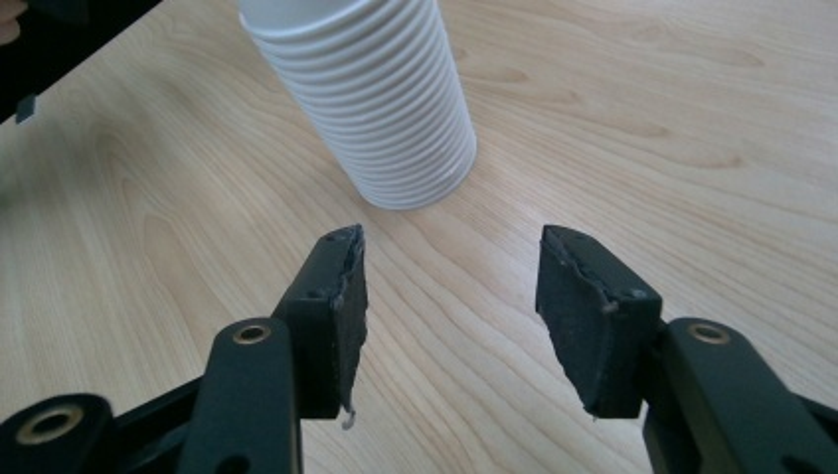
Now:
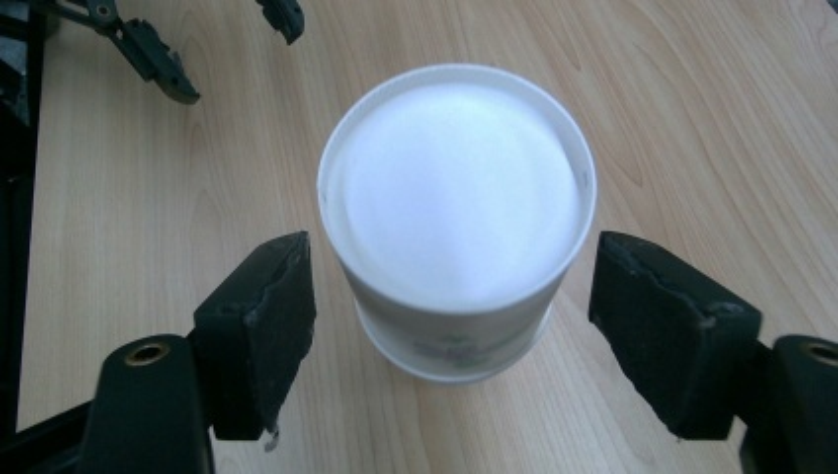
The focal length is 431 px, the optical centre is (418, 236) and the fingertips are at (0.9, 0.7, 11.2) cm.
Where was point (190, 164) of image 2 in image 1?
[127, 202]
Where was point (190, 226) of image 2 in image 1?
[144, 246]
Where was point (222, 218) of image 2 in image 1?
[173, 224]
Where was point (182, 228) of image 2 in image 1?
[139, 255]
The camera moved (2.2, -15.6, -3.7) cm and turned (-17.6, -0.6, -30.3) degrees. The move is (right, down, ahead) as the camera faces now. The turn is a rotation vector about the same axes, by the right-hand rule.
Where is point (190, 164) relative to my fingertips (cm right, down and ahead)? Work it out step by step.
In image 1: (127, 202)
Lens distortion: small
With the camera's turn undone = (127, 202) rotated by (17.6, 0.6, 30.3) degrees = (196, -98)
Disparity in y = -98 - 164 = -262 px
Pixels from centre = -98 - 236 = -334 px
Depth = (focal length · move down - pixels from centre · move ahead) / disparity = (431 · (-15.6) - (-334) · (-3.7)) / (-262) = (-6723.6 - 1235.8) / (-262) = -7959.4 / (-262) = 30.4 cm
Right of the camera = (x - centre x) · depth / focal length = (190 - 418) · 30.4 / 431 = -16.1 cm
Down from the camera = (y - centre y) · depth / focal length = (164 - 236) · 30.4 / 431 = -5.1 cm
From the fingertips = (right, down, depth) - fingertips = (-16.1, -5.1, 30.4) - (0.9, 0.7, 11.2) = (-17.0, -5.8, 19.2) cm
Between the fingers? no
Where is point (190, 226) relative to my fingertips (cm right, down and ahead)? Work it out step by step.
In image 1: (144, 246)
Lens distortion: small
With the camera's turn undone = (144, 246) rotated by (17.6, 0.6, 30.3) degrees = (196, -38)
Disparity in y = -38 - 226 = -264 px
Pixels from centre = -38 - 236 = -274 px
Depth = (focal length · move down - pixels from centre · move ahead) / disparity = (431 · (-15.6) - (-274) · (-3.7)) / (-264) = (-6723.6 - 1013.8) / (-264) = -7737.4 / (-264) = 29.3 cm
Right of the camera = (x - centre x) · depth / focal length = (190 - 418) · 29.3 / 431 = -15.5 cm
Down from the camera = (y - centre y) · depth / focal length = (226 - 236) · 29.3 / 431 = -0.7 cm
From the fingertips = (right, down, depth) - fingertips = (-15.5, -0.7, 29.3) - (0.9, 0.7, 11.2) = (-16.4, -1.4, 18.1) cm
Between the fingers? no
